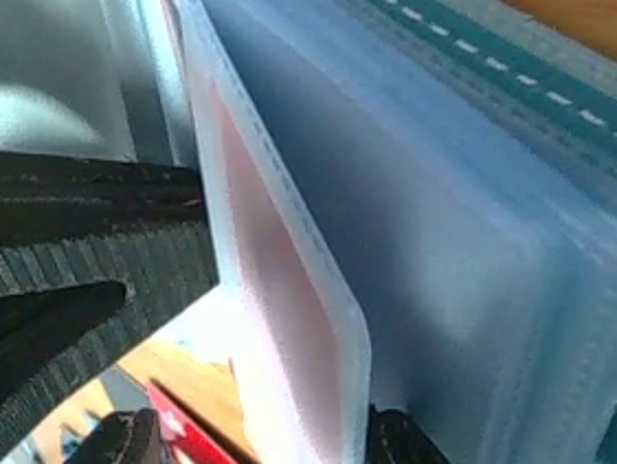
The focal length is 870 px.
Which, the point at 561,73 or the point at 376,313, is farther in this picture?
the point at 376,313

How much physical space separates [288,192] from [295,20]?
1.6cm

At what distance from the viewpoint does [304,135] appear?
84 millimetres

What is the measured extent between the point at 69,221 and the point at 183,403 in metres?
0.114

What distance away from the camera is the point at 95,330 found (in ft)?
0.405

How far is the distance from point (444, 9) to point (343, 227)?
0.025 m

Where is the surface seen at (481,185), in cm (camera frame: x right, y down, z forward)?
(1.3, -0.4, 6.7)

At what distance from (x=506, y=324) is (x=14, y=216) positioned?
0.066 meters

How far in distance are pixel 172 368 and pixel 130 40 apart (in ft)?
0.374

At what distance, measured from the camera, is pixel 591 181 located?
0.064m

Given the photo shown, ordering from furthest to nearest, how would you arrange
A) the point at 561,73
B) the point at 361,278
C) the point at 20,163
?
the point at 20,163, the point at 361,278, the point at 561,73

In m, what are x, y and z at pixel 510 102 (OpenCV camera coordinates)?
(0.016, -0.010, 0.069)

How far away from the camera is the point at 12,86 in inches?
5.24

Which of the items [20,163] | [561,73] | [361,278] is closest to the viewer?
[561,73]

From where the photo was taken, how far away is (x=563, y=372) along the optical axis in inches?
2.87

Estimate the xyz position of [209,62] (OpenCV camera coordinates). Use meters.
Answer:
(-0.010, -0.017, 0.087)

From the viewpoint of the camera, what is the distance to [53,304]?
126mm

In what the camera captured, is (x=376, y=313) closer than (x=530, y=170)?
No

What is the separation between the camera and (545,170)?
6.5 centimetres

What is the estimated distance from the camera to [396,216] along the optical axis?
3.05 inches

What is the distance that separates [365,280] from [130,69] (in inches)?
1.85

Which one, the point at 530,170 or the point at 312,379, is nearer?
the point at 530,170

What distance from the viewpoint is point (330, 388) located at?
87mm
